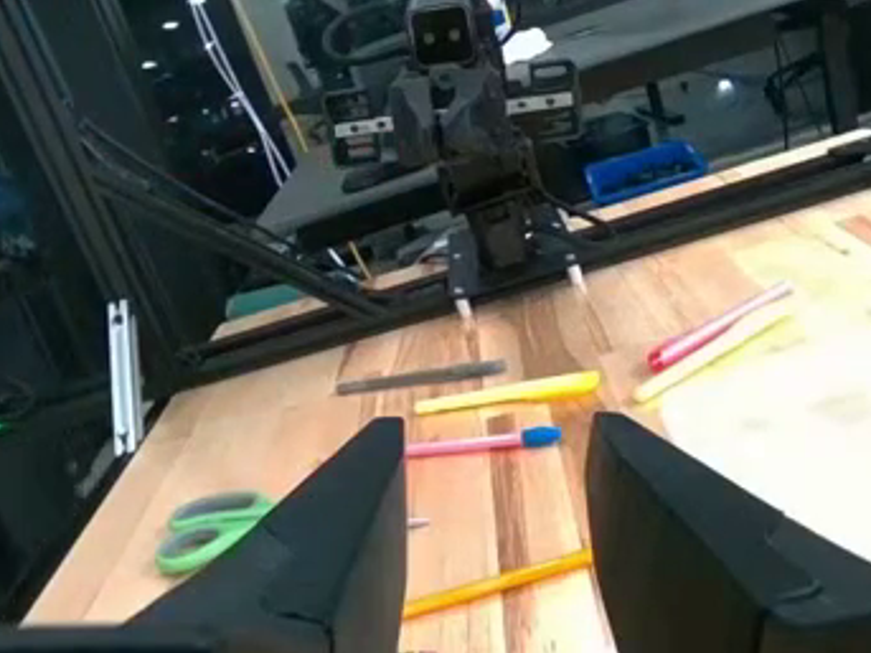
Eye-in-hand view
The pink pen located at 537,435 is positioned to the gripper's right.
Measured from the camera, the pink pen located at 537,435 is 51.8 centimetres away.
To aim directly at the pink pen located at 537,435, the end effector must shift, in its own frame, down.
